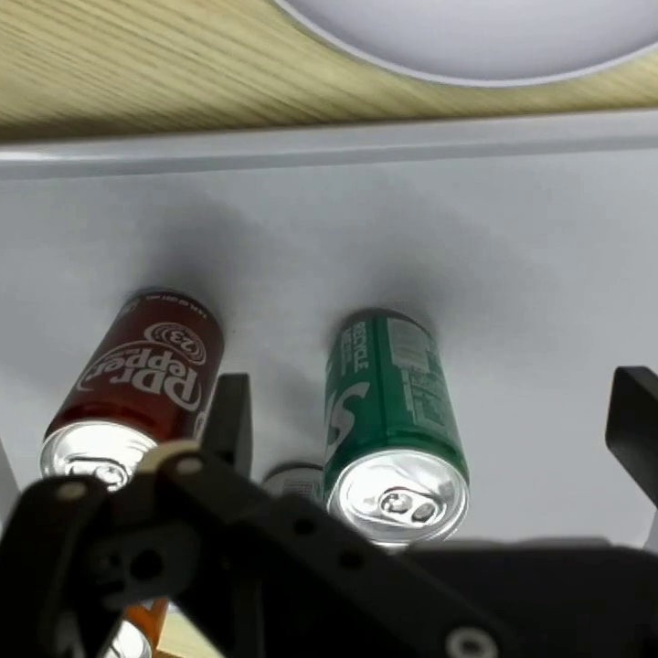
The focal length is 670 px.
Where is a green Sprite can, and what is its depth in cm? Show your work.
Position in the image: (395, 393)
Edges: (325, 423), (458, 434)
Size in the image = √((458 − 325)² + (434 − 423)²) = 133 px
Actual size ≈ 5.3 cm
Distance = focal length × actual size / size in the image = 670 × 5.3 / 133 = 26.7 cm
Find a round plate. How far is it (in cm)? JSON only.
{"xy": [509, 40], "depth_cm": 26.4}
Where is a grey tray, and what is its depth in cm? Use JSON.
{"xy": [537, 150], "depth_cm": 28.2}
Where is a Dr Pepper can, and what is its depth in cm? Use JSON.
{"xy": [149, 370], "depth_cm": 27.1}
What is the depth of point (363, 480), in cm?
24.3
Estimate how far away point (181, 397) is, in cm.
27.0
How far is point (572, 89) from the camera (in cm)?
27.6
